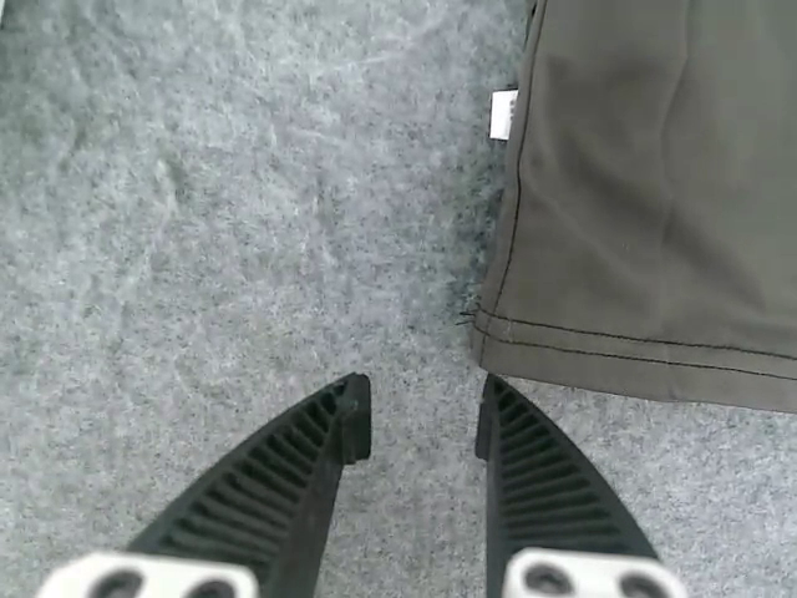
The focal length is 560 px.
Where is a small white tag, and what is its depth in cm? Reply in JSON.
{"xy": [502, 112], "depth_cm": 17.9}
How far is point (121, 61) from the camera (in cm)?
17.2
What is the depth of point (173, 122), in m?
0.177
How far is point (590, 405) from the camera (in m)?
0.206
